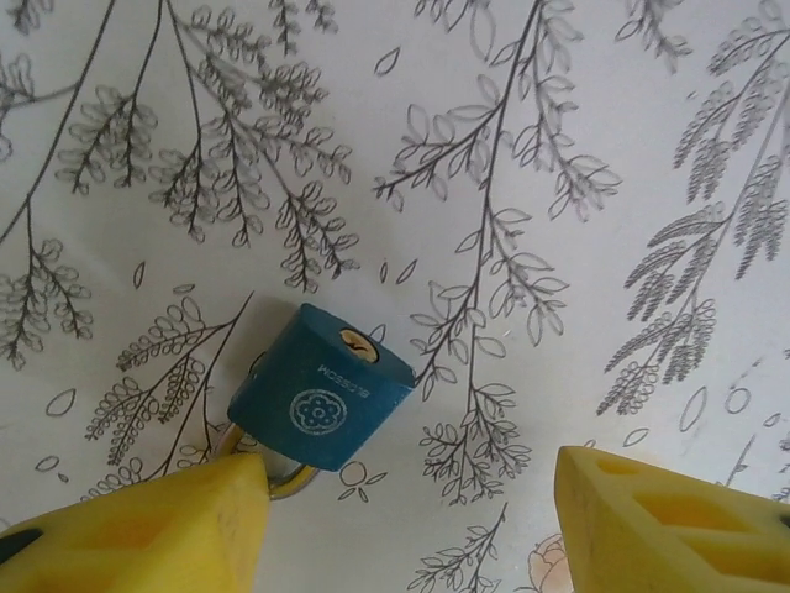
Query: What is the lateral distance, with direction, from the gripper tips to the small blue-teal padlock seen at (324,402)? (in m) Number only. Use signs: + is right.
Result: -0.015
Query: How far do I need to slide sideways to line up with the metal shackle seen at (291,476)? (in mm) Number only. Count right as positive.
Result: -24
